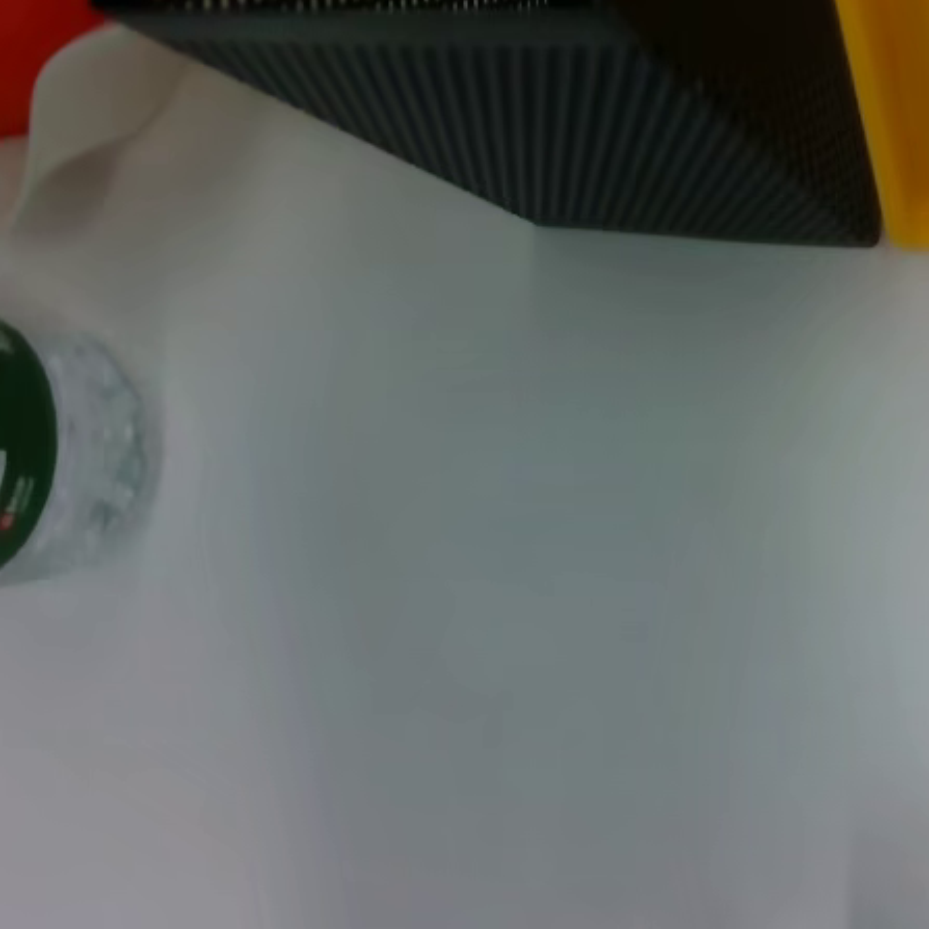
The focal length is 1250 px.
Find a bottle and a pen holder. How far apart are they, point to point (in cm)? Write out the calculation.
Bottle: pixel (34, 454), depth: about 25.4 cm
Pen holder: pixel (597, 98), depth: about 15.1 cm
Offset in the image plane: about 12.5 cm
Depth offset = 25.4 - 15.1 = 10.3 cm
Total distance = sqrt(offset in the image plane^2 + depth offset^2) = sqrt(12.5^2 + 10.3^2) = 16.2 cm
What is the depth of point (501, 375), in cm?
24.8
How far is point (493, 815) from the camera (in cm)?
24.0
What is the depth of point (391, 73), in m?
0.155
